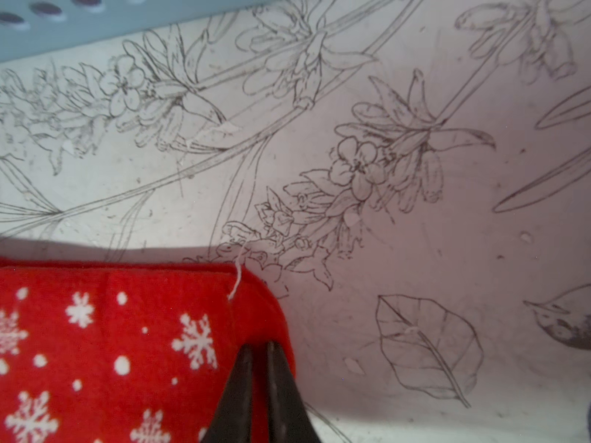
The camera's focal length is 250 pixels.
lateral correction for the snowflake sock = Left.
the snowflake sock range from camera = 99 millimeters.
